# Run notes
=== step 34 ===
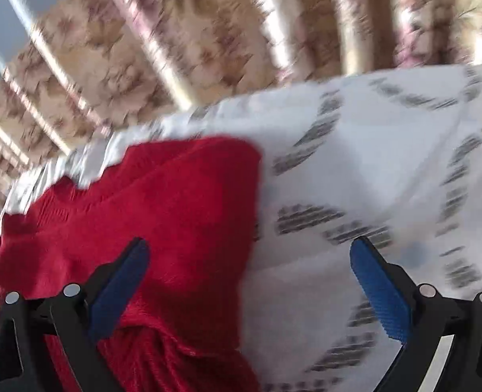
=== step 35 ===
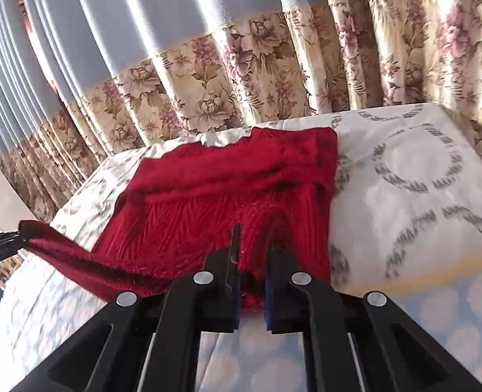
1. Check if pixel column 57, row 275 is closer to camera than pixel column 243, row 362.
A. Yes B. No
B.
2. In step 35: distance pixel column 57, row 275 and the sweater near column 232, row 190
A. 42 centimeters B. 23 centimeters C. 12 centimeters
A.
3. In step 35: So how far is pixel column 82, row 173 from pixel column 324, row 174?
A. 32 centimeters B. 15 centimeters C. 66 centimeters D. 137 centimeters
D.
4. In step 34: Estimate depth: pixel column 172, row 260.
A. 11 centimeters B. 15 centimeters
B.
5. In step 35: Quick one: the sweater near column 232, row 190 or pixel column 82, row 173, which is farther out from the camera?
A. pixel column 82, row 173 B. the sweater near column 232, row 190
A.
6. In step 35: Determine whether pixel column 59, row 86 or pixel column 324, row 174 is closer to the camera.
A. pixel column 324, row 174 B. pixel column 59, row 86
A.
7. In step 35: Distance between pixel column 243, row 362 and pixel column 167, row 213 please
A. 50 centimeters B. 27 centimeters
B.
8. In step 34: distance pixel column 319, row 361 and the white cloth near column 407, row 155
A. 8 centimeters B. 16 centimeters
B.
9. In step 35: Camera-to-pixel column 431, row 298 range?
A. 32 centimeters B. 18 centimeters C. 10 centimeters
B.
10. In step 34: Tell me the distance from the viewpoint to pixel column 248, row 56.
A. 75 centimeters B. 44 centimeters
B.
